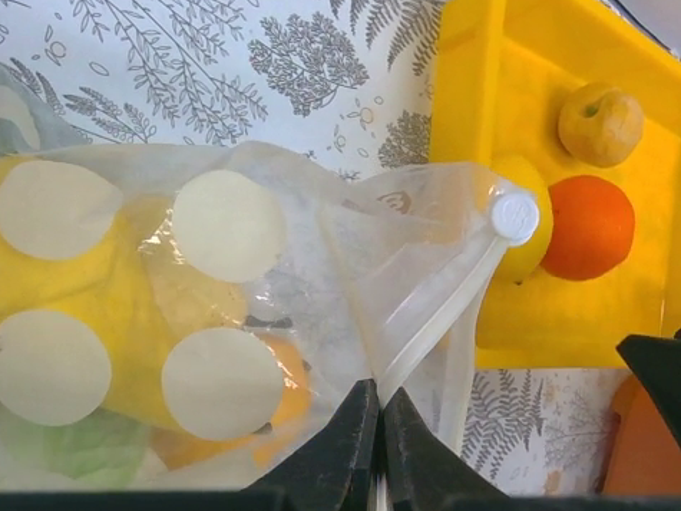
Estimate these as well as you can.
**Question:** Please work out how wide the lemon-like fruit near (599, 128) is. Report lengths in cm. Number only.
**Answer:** 6.3

